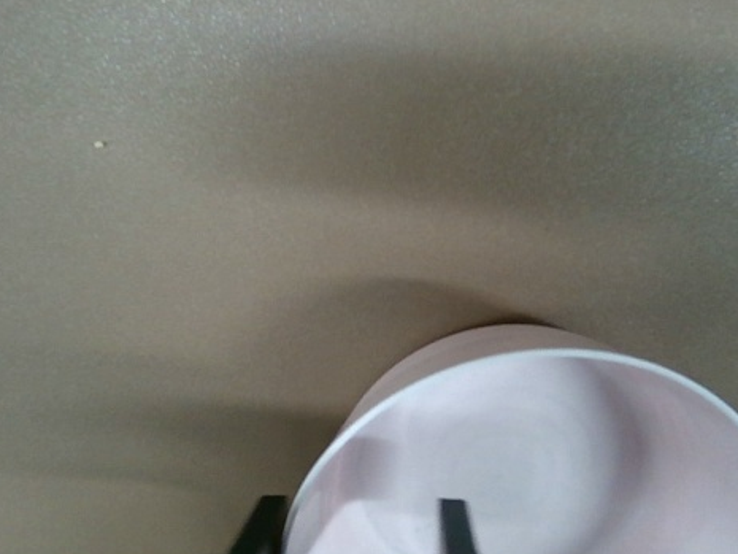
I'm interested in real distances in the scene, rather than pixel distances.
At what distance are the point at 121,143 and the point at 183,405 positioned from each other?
0.073 metres

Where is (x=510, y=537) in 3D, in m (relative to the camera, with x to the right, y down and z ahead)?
(0.044, 0.081, 0.182)

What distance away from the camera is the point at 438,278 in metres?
0.166

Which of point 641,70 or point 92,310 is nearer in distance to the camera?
point 641,70

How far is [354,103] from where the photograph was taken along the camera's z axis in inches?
6.07

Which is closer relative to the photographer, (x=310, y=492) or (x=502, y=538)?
(x=310, y=492)

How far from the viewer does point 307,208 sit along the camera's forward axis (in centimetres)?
16.2

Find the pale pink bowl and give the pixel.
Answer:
(584, 461)

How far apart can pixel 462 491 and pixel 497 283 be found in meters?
0.064

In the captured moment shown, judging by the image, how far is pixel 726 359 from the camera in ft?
0.560

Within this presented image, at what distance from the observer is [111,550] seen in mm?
193

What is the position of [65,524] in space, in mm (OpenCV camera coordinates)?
(-95, 77, 190)

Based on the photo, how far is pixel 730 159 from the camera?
0.155 m

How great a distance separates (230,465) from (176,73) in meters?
0.110

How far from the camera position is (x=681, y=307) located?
0.166 meters

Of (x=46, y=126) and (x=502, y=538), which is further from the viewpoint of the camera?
(x=502, y=538)

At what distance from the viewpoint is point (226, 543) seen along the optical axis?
192 mm
